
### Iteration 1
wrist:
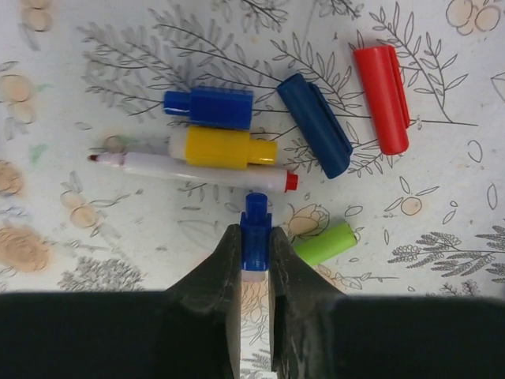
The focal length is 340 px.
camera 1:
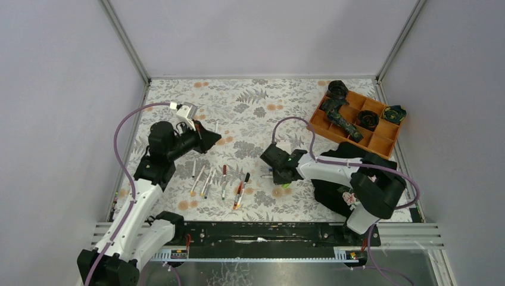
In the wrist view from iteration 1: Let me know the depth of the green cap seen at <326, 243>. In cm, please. 15.1
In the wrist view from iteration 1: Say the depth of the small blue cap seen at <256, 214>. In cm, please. 13.8

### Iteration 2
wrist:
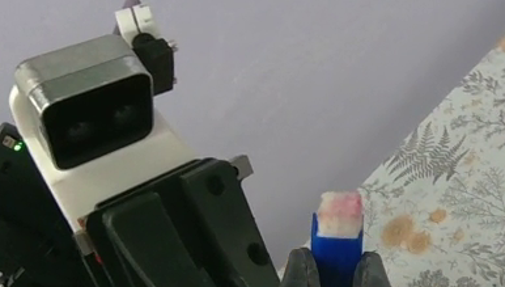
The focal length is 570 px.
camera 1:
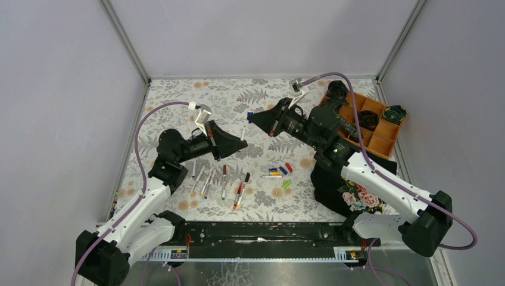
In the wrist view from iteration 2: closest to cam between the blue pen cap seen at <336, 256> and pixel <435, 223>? blue pen cap seen at <336, 256>
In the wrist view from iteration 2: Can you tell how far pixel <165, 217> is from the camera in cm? 22.5
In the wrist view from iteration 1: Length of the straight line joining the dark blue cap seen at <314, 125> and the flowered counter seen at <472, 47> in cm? 6.4
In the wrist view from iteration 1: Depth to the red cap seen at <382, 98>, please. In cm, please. 12.3
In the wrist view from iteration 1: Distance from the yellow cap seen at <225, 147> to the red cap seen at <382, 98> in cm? 6.0
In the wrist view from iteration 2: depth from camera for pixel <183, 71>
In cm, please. 69.8
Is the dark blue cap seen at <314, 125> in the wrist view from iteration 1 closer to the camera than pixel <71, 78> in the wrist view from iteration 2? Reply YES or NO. YES
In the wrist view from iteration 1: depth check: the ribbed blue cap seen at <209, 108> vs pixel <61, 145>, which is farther pixel <61, 145>
